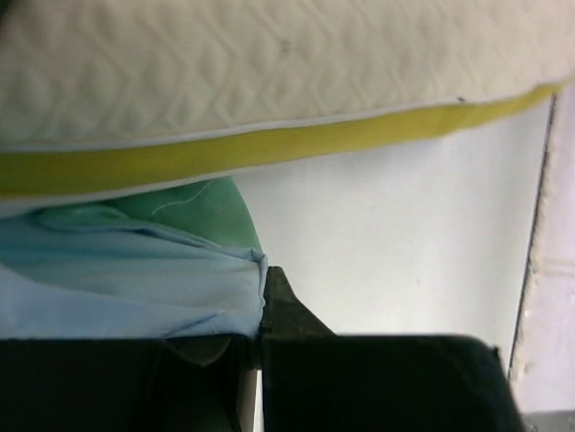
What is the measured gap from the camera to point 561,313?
34.6 cm

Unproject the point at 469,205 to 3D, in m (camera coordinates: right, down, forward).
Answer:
(0.143, -0.008, 0.304)

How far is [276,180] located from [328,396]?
8.17 inches

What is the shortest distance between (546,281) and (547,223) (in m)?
0.050

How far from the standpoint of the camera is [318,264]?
253 millimetres

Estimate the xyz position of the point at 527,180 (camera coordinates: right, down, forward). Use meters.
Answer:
(0.201, -0.030, 0.326)

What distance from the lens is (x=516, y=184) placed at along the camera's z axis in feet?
1.055

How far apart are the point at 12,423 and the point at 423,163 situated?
286mm

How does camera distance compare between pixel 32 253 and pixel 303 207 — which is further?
pixel 303 207

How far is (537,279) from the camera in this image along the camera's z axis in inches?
13.10

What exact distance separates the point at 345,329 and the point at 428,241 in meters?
0.092

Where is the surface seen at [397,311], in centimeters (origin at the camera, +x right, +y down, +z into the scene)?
(8.1, 7.1, 28.5)

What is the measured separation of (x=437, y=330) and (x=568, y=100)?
0.729 ft

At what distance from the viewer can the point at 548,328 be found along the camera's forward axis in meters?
0.343

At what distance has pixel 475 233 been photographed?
30.9cm

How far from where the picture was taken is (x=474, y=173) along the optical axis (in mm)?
303

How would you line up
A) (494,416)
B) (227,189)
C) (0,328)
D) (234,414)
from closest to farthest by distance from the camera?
(494,416), (234,414), (0,328), (227,189)

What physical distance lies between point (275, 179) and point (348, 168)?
0.178 feet

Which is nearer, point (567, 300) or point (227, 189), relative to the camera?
point (227, 189)

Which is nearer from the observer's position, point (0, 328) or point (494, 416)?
point (494, 416)

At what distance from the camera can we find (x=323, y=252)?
0.255 meters

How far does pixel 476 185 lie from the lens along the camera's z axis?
0.305 m

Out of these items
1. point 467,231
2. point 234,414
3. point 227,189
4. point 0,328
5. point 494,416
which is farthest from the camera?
point 467,231
